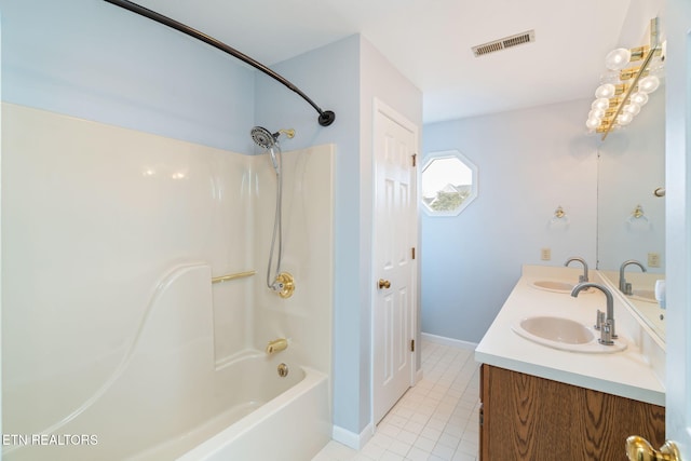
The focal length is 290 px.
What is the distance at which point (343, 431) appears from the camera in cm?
181

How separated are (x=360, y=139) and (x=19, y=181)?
5.24 feet

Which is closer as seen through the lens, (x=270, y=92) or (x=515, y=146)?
(x=270, y=92)

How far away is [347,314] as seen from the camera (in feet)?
5.93

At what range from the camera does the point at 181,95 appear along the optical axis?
1.85m

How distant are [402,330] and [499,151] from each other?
211cm

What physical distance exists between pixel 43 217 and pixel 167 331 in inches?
31.6

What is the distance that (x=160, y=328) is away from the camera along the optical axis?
64.8 inches

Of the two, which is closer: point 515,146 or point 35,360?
point 35,360

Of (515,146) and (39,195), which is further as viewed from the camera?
(515,146)

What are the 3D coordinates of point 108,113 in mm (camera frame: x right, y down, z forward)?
(-1232, -606, 1533)

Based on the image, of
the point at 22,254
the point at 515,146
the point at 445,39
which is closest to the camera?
the point at 22,254

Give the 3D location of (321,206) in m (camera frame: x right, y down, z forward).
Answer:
(-0.15, -0.15, 1.87)

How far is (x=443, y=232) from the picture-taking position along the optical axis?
3.38 meters

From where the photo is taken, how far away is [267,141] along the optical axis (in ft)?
6.05

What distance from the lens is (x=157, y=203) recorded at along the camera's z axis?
1.70m

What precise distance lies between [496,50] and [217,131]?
77.3 inches

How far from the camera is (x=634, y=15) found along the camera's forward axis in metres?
1.46

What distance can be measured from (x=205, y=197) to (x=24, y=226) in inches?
33.2

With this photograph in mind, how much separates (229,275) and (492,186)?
269cm

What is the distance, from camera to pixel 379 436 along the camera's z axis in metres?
1.87

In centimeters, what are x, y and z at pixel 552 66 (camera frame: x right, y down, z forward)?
(151, -120, 216)

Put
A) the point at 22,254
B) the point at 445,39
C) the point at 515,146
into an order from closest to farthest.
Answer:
the point at 22,254 → the point at 445,39 → the point at 515,146
